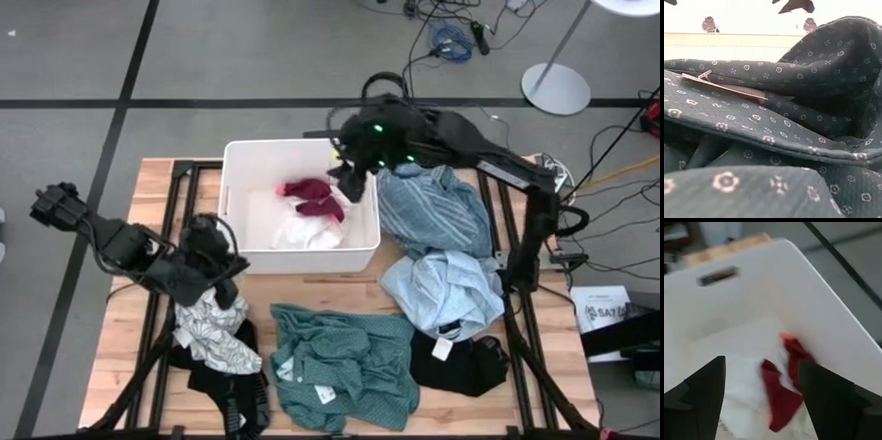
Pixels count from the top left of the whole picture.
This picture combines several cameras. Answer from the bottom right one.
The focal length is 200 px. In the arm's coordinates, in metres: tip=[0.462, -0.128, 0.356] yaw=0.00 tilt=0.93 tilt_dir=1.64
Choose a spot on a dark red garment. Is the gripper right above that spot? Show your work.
Dark red garment: pixel (783, 388)
Going straight down, the gripper lands at: (764, 430)
Gap right in the image: about 0.038 m
Gap up in the image: about 0.067 m
Image right, in the arm's axes = (cos(yaw), sin(yaw)) = (cos(0.00), sin(0.00)) = (1.000, 0.000)
Image up, in the arm's axes = (-sin(yaw), cos(yaw)) = (0.000, 1.000)
Move = gap right * image right + gap up * image up = 0.038 * (1.000, 0.000) + 0.067 * (0.000, 1.000) = (0.038, 0.067) m
Goal = tip + move = (0.462, -0.128) + (0.038, 0.067) = (0.500, -0.061) m
Distance to move = sqrt(0.038^2 + 0.067^2) = 0.077 m
Lined up (within 0.02 m)? 0.077 >= 0.02, so no
